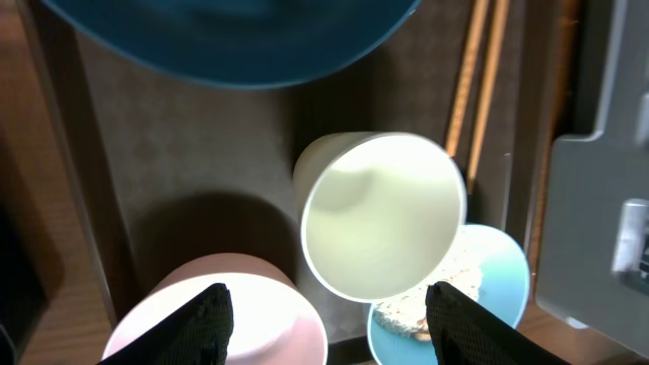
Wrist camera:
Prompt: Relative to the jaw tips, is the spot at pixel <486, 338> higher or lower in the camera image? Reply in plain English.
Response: The spot at pixel <486, 338> is lower in the camera image.

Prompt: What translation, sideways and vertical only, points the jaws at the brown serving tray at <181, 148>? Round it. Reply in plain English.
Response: That's 8 cm left and 1 cm up.

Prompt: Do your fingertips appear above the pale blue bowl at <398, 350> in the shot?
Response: Yes.

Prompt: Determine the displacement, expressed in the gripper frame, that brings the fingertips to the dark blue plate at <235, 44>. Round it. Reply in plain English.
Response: 5 cm left, 6 cm up and 11 cm forward to reach the dark blue plate.

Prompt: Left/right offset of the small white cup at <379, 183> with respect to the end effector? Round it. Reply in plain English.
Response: Close to 3 cm right.

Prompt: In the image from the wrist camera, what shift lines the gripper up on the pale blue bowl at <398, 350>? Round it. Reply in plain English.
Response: Just 5 cm right and 14 cm down.

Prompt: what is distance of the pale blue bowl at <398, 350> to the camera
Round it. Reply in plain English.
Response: It's 24 cm away.

